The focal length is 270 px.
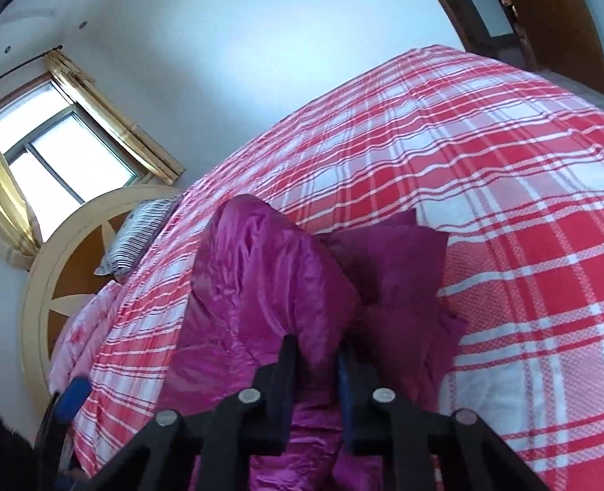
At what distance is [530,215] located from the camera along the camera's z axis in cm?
16.2

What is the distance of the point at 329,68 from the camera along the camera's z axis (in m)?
1.730

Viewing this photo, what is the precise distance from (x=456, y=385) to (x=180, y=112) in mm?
2674

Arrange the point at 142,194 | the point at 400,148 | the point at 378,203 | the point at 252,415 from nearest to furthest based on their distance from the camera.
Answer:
1. the point at 252,415
2. the point at 378,203
3. the point at 400,148
4. the point at 142,194

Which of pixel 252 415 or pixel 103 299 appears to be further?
pixel 103 299

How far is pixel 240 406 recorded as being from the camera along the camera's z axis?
0.067 meters

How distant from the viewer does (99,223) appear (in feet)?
4.310

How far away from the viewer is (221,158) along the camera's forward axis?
2408mm

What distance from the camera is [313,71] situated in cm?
176.9

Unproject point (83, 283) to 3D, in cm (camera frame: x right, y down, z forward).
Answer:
(-122.3, 16.5, 113.8)

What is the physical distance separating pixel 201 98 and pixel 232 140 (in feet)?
1.646

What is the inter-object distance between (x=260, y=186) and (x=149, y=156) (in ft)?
5.199

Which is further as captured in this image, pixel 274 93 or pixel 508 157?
pixel 274 93

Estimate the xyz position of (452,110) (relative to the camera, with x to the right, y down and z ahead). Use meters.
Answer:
(0.229, -0.219, 0.338)

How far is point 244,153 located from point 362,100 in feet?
2.211

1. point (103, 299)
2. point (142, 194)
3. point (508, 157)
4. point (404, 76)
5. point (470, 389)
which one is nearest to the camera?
point (470, 389)

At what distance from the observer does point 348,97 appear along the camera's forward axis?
0.782 metres

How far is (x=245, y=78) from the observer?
1.861m

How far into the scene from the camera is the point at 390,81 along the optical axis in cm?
63.3

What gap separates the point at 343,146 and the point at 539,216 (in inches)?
15.03

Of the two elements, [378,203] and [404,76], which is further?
[404,76]

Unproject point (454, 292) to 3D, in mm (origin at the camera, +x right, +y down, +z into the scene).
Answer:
(109, 32, 171)

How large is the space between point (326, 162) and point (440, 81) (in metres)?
0.319
